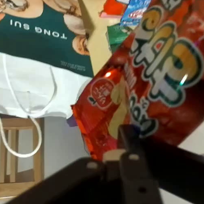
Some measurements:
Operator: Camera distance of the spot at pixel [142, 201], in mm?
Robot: Approx. 92 millimeters
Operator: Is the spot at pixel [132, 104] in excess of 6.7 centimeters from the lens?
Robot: Yes
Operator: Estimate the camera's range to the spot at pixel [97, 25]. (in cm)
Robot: Approx. 71.6 centimeters
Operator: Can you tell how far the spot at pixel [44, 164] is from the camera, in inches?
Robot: Approx. 56.8 inches
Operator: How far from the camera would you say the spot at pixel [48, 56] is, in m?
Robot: Approx. 0.442 meters
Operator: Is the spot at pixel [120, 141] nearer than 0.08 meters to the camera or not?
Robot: No
